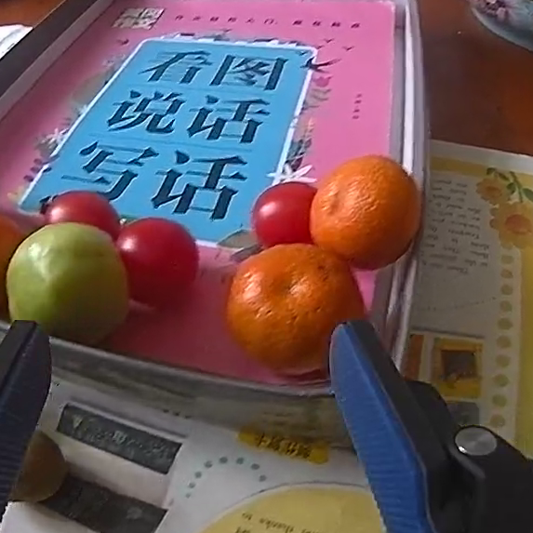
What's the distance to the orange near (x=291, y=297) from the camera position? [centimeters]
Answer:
It's about 16.2cm away.
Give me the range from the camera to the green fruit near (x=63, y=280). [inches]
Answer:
The camera is 6.5in from the green fruit near (x=63, y=280).
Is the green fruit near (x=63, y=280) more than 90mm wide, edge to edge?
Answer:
Nope.
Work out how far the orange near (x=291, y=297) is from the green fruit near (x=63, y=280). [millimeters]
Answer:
They're about 67mm apart.
